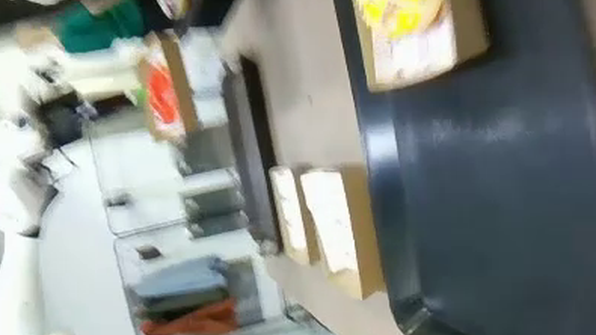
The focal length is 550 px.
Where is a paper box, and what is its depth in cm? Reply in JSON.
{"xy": [337, 193], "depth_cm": 61.1}
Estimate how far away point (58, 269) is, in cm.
416.9
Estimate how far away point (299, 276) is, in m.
0.992
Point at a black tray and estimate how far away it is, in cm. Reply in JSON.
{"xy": [491, 189], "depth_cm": 35.6}
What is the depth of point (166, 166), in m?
4.343
